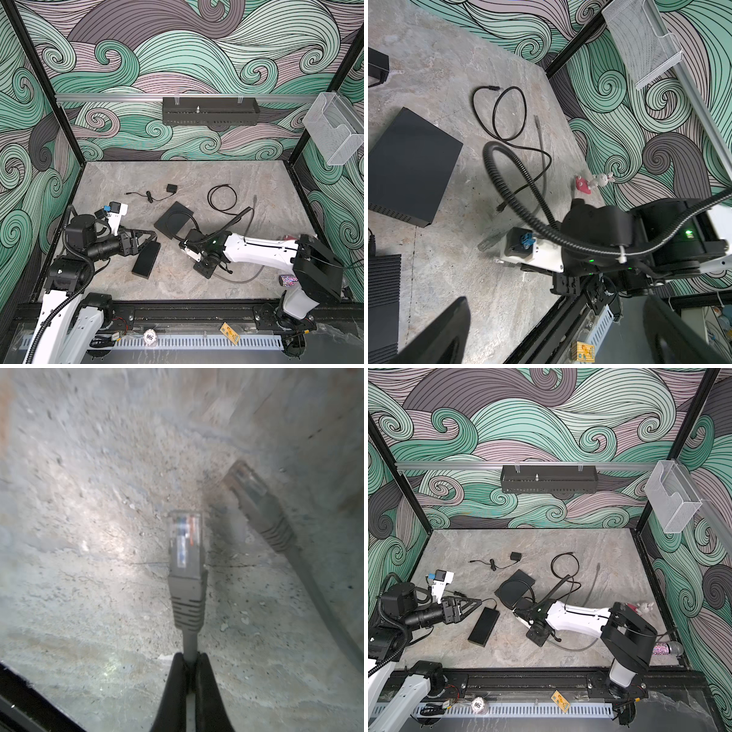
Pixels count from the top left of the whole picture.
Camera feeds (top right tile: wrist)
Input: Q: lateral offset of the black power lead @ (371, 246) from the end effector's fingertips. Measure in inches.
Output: left: 8.6 inches
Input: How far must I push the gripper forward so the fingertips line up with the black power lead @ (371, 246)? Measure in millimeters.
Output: ~130 millimeters
